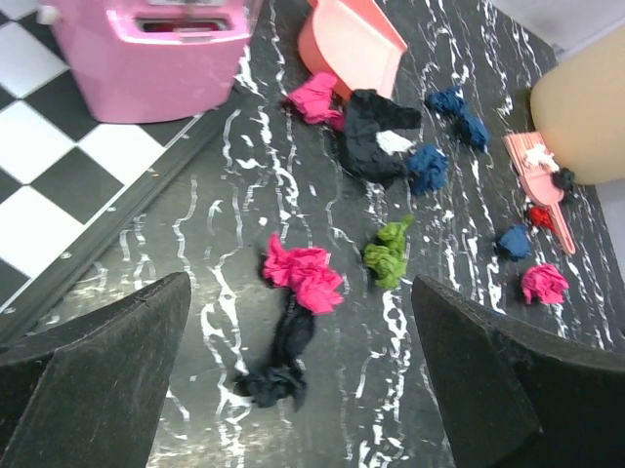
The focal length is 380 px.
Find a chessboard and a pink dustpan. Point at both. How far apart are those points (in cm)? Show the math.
Chessboard: at (79, 175), depth ≈ 21.6 cm
Pink dustpan: at (534, 177), depth ≈ 55.9 cm
Difference across the image ≈ 47.0 cm
Depth difference = 55.9 − 21.6 = 34.3 cm
Distance = √(difference across the image² + depth difference²) = √(47.0² + 34.3²) = 58.2 cm
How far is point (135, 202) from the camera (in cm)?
22.9
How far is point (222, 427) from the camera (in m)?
0.243
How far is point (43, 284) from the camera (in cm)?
19.3
